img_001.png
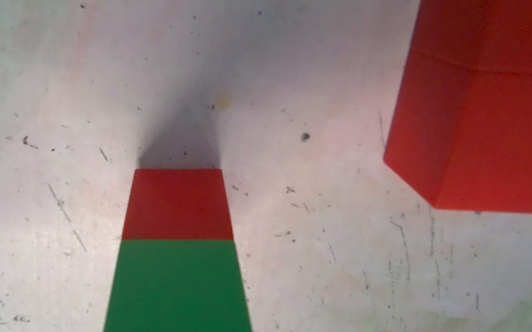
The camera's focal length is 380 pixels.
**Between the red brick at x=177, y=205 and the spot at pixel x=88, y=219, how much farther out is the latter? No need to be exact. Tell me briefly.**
Approximately 1 inch.

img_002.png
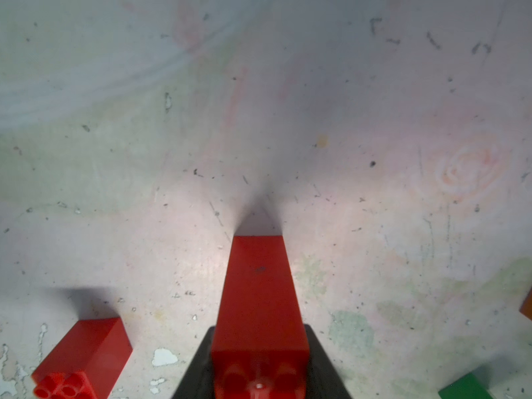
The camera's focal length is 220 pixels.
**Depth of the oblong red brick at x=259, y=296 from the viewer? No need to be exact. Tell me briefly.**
3 inches, roughly.

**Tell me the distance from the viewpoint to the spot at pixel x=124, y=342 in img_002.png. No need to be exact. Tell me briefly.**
6 inches or so.

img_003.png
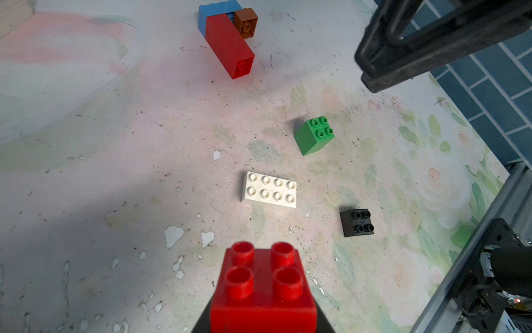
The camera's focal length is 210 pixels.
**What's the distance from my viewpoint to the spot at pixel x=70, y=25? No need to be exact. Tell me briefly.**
10 inches, roughly.

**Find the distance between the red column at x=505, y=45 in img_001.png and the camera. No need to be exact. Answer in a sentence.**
The camera is 5 inches from the red column at x=505, y=45 in img_001.png.

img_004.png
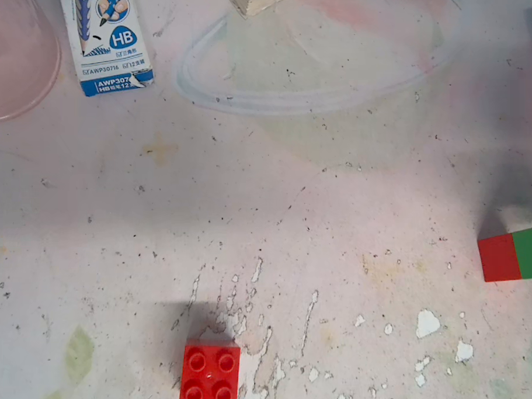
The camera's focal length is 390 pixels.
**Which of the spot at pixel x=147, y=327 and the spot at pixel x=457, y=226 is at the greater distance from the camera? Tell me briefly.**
Probably the spot at pixel x=457, y=226.

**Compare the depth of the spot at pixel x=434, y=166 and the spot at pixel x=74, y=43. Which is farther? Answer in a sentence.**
The spot at pixel x=434, y=166 is farther.

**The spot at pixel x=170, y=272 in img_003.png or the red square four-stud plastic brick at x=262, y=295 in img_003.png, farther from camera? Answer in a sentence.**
The spot at pixel x=170, y=272 in img_003.png is further.

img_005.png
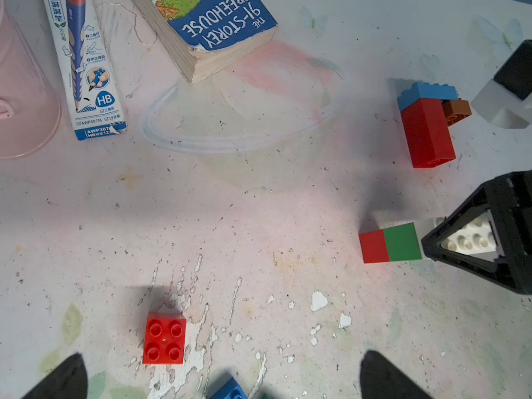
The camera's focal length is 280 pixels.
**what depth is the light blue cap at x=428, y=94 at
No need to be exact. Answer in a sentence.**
The depth is 16 inches.

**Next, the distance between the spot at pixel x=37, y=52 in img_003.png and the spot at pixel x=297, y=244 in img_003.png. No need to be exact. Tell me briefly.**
Around 14 inches, point to point.

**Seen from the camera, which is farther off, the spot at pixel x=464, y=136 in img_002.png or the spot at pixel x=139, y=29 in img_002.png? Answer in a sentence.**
My answer is the spot at pixel x=464, y=136 in img_002.png.

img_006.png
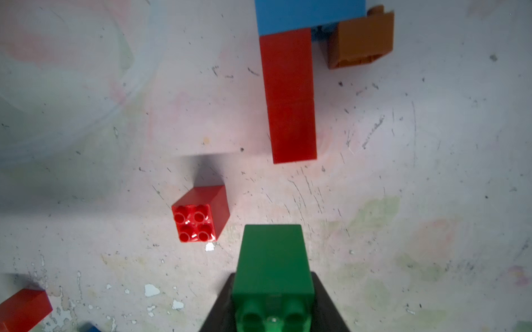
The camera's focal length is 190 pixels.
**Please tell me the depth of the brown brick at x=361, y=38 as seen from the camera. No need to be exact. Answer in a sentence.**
That's 5 inches.

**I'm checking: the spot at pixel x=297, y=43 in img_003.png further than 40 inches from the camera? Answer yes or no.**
no

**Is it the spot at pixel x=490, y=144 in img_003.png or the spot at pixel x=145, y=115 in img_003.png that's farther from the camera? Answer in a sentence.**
The spot at pixel x=490, y=144 in img_003.png is the farther one.

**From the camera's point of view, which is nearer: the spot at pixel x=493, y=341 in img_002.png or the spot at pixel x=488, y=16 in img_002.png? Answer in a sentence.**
The spot at pixel x=488, y=16 in img_002.png sits closer.

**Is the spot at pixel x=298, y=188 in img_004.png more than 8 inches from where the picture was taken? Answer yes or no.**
yes

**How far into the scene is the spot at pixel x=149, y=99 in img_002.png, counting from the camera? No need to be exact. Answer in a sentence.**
The camera is 5 inches from the spot at pixel x=149, y=99 in img_002.png.

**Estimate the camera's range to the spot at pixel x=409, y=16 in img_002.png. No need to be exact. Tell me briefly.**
Depth: 4 inches.

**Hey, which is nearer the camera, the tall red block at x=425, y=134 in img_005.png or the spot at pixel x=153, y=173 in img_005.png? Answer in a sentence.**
The spot at pixel x=153, y=173 in img_005.png is nearer.

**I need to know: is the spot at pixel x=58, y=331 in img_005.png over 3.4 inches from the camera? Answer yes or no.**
yes

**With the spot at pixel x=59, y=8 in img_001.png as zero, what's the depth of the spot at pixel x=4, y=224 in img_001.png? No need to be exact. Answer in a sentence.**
That's about 1 inch.

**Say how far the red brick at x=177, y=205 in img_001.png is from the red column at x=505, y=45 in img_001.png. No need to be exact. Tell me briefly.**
Close to 4 inches.

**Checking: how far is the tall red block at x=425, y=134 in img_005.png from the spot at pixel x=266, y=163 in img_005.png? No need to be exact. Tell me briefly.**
Around 8 inches.

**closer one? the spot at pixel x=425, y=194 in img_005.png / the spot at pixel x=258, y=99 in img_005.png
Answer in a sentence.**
The spot at pixel x=258, y=99 in img_005.png sits closer.

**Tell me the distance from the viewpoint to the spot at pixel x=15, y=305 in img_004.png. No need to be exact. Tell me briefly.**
Estimated at 10 inches.

